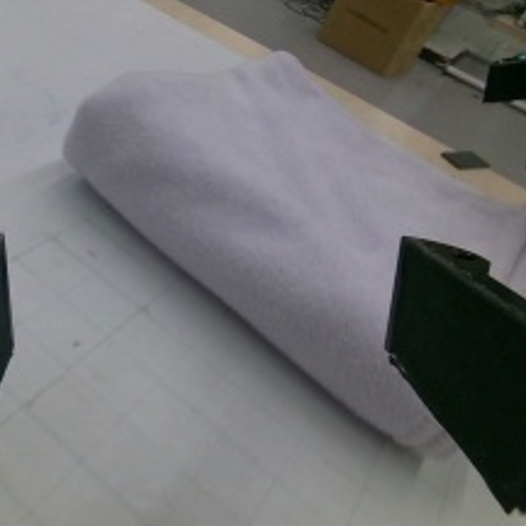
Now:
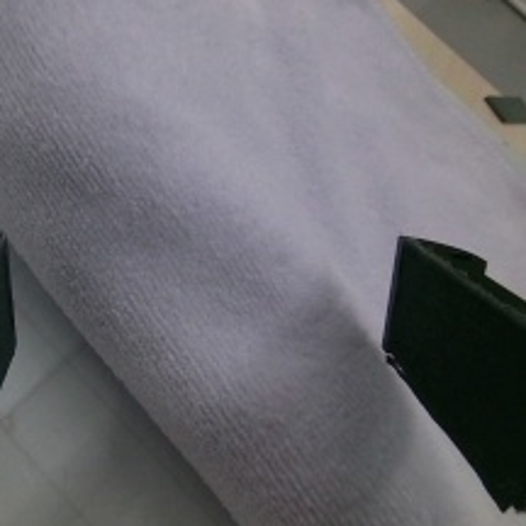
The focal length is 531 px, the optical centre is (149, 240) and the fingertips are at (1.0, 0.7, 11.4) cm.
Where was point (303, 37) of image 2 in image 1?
[277, 113]
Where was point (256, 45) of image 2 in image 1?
[250, 118]
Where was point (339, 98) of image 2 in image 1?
[306, 143]
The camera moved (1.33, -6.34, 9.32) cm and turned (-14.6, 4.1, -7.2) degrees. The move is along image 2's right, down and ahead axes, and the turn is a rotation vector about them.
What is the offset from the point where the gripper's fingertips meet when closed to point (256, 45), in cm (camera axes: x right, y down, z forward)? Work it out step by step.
In image 1: (250, 118)
Lens distortion: small
Corrected for the turn = (250, 118) rotated by (14.6, -4.1, 7.2) degrees = (243, -21)
Shift in y = -21 − 45 = -66 px
Pixels from centre = -21 − 240 = -261 px
Depth = (focal length × move down − pixels from centre × move ahead) / shift = (531 × (-6.34) − (-261) × 9.32) / (-66) = (-3366.54 − (-2432.52)) / (-66) = -934.02 / (-66) = 14.2 cm
Right of the camera = (x − centre x) × depth / focal length = (256 − 149) × 14.2 / 531 = 2.9 cm
Down from the camera = (y − centre y) × depth / focal length = (45 − 240) × 14.2 / 531 = -5.2 cm
From the fingertips = (right, down, depth) − fingertips = (2.9, -5.2, 14.2) − (1.0, 0.7, 11.4) = (1.9, -5.9, 2.8) cm
Would the fingertips close on that exact spot? no
